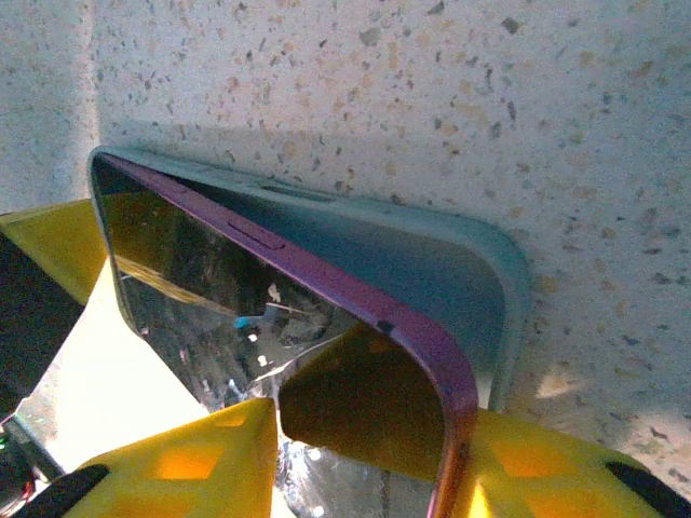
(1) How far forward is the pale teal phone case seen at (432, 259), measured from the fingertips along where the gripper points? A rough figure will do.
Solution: 1 cm
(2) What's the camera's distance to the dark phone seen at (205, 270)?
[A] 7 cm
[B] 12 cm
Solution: [B]
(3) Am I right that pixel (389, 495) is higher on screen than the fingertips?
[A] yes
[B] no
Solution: [B]
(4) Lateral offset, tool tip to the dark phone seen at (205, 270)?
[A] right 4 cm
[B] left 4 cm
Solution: [B]
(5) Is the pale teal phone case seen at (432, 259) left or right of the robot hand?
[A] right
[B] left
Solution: [A]
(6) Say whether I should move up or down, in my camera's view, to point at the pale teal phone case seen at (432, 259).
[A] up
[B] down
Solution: [A]
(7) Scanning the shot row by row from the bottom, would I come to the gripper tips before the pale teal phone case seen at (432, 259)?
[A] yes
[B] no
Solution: [A]
